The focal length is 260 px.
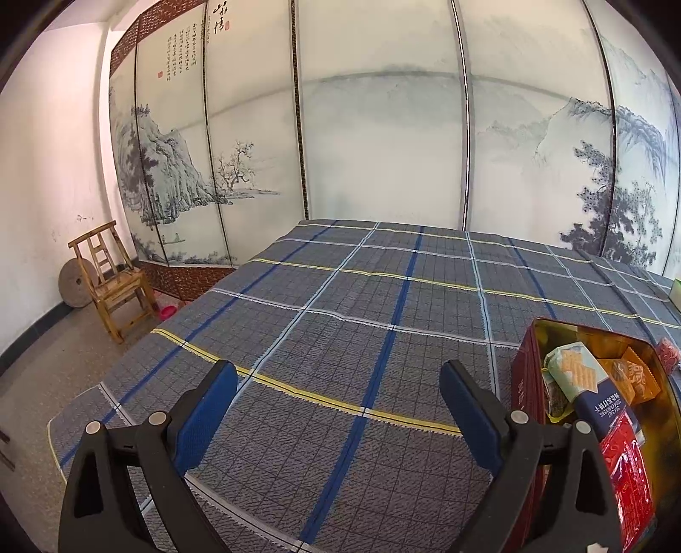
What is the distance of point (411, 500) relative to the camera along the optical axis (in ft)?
0.38

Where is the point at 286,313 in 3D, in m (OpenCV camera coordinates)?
(-0.061, 0.028, 0.300)

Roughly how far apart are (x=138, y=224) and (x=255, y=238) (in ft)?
3.21

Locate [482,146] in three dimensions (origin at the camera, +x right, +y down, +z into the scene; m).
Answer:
(0.383, -0.382, 0.549)

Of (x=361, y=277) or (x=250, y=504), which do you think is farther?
(x=361, y=277)

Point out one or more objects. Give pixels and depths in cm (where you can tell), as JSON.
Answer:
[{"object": "plaid cloth", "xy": [340, 306], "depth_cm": 30.8}, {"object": "red packet", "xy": [626, 468]}, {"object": "wooden chair", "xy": [113, 280], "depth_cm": 125.9}]

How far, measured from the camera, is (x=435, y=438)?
153mm

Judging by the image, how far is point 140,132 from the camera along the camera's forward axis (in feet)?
2.95

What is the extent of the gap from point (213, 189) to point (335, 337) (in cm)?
104.9

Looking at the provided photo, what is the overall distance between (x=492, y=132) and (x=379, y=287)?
573 mm

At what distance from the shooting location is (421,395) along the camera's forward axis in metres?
0.19

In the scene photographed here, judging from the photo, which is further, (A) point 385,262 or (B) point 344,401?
(A) point 385,262

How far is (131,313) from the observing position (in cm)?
145.8

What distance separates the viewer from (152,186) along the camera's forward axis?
1063 millimetres

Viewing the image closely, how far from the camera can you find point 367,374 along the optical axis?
0.697ft

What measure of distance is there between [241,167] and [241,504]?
1.02m

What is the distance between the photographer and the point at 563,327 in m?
0.17

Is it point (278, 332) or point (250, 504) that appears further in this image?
point (278, 332)
